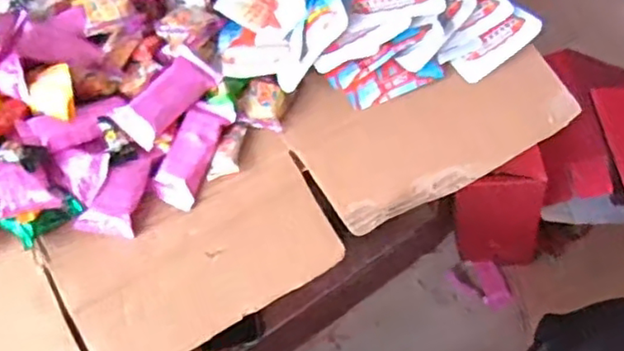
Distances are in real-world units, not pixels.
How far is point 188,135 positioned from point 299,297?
37.2cm

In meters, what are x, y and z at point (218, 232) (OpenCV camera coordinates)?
(-0.080, 0.050, 0.562)

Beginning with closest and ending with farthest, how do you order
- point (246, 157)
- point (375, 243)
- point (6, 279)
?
point (6, 279) → point (246, 157) → point (375, 243)

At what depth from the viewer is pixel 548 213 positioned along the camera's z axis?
91.3 centimetres

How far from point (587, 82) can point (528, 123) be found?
1.378ft

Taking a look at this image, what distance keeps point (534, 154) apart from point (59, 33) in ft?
1.888

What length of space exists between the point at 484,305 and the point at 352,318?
0.211 m

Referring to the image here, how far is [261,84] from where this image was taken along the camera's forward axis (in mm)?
607

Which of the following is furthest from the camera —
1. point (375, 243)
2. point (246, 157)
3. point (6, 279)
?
point (375, 243)

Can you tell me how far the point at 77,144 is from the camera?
1.845ft

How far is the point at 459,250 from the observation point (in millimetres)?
970

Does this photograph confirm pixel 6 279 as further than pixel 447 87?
No

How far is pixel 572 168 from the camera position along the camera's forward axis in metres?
0.910

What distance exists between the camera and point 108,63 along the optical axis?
58.4 cm

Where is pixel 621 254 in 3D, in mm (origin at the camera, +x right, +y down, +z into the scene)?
(506, 130, 969)

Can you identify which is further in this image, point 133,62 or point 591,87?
point 591,87

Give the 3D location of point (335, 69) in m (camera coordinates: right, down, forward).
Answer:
(0.023, -0.099, 0.584)

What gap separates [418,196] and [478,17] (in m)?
0.195

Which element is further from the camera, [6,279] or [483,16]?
[483,16]

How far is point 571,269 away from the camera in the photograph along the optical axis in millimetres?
978

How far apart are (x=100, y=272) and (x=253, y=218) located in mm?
131

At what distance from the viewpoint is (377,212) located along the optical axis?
0.561 metres

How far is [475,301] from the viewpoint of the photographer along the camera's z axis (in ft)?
3.175
